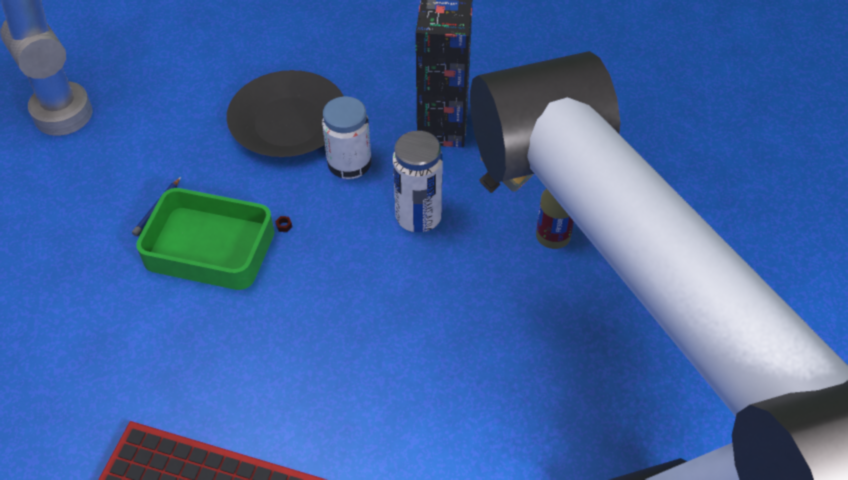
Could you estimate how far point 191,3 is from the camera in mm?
1547

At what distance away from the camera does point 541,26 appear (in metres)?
1.511

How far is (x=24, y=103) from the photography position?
141.4 cm

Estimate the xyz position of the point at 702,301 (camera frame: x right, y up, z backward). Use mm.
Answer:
(177, -39, -615)

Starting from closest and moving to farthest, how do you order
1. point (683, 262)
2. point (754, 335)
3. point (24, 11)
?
point (754, 335), point (683, 262), point (24, 11)

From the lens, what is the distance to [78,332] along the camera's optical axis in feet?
3.864

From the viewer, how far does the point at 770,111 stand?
1398 mm

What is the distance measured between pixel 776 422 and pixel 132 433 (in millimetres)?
766

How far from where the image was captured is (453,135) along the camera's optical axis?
1.339m

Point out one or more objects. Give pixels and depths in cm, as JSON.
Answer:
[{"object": "jar", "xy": [418, 181], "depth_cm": 117.9}]

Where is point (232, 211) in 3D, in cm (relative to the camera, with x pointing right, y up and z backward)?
(-25.1, 3.7, -126.9)

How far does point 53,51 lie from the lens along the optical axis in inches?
50.13

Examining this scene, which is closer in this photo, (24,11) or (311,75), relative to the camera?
(24,11)

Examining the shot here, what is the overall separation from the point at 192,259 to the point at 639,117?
658 mm

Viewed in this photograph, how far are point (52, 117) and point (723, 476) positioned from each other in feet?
3.460

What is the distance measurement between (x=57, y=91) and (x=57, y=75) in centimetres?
2.5

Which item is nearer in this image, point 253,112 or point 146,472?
point 146,472

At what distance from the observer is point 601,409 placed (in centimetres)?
111.3
